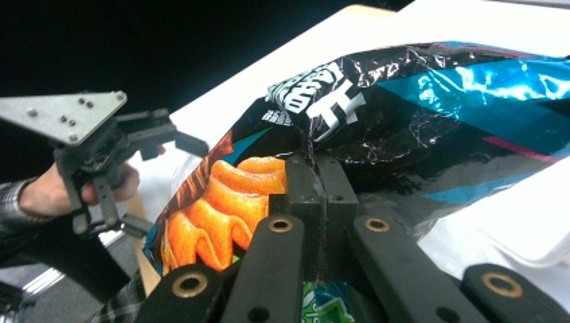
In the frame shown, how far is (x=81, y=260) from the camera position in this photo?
47.9cm

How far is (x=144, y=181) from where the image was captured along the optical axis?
1.417 ft

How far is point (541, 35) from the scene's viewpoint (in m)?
0.384

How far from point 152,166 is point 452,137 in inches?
17.22

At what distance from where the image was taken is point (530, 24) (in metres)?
0.403

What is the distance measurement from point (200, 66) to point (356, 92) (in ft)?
3.888

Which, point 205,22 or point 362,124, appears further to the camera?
point 205,22

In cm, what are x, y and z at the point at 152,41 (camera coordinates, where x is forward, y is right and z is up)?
(105.0, -47.6, 43.3)

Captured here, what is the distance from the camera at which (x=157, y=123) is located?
318 millimetres

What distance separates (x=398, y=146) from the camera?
103 mm

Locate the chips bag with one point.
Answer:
(432,101)

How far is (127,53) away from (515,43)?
1108 mm

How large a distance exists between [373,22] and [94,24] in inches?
35.89

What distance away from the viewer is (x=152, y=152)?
0.316 metres

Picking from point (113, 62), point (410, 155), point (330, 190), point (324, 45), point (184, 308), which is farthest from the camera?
point (113, 62)

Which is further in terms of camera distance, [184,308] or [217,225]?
[217,225]

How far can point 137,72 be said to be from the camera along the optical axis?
3.542ft

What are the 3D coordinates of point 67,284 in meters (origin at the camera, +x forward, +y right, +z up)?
(1.259, -0.941, -0.536)
